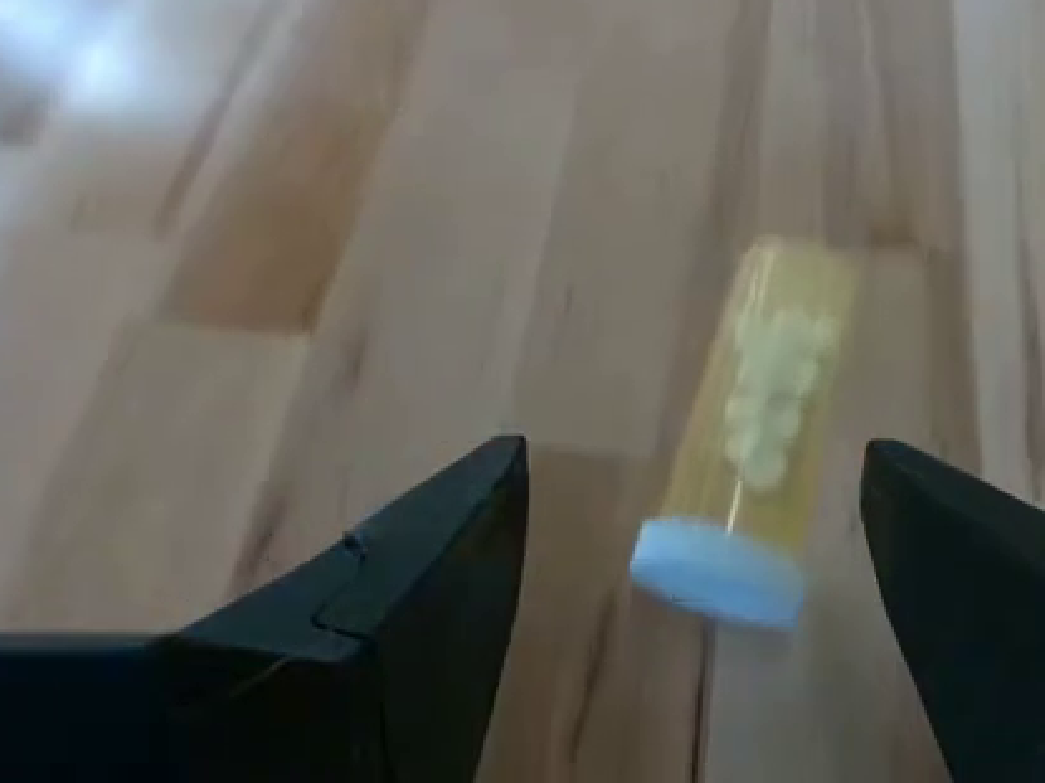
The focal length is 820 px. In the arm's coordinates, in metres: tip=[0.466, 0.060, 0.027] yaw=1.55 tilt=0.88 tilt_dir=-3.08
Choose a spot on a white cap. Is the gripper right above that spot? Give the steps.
White cap: pixel (713, 570)
Where the gripper would land: (715, 512)
Offset right in the picture: about 0.000 m
Offset up in the picture: about -0.009 m
Picture right, in the arm's axes = (cos(yaw), sin(yaw)) = (cos(1.55), sin(1.55)) = (0.021, 1.000)
Picture up, in the arm's axes = (-sin(yaw), cos(yaw)) = (-1.000, 0.021)
Move = offset right * picture right + offset up * picture up = 0.000 * (0.021, 1.000) + (-0.009) * (-1.000, 0.021) = (0.009, 0.000) m
New position = tip + move = (0.466, 0.060) + (0.009, 0.000) = (0.475, 0.060) m
Length of the move = sqrt(0.009^2 + 0.000^2) = 0.009 m
Lined up (within 0.02 m)? 0.009 < 0.02, so yes
